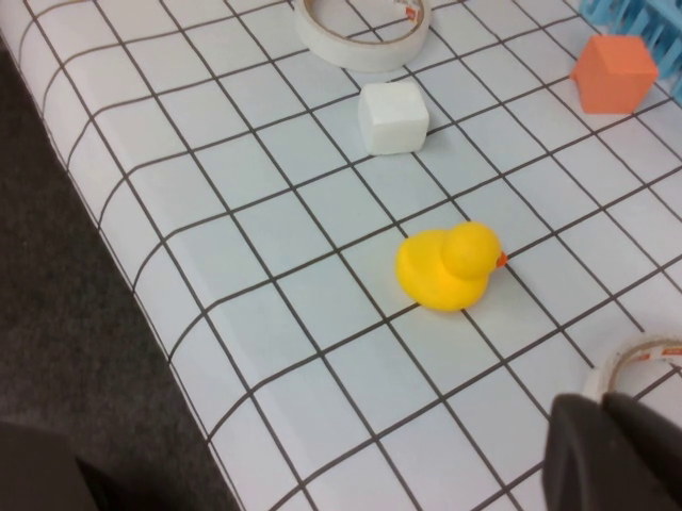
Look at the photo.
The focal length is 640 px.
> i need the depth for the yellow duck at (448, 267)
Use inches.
12.9 in
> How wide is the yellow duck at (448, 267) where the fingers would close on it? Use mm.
55 mm
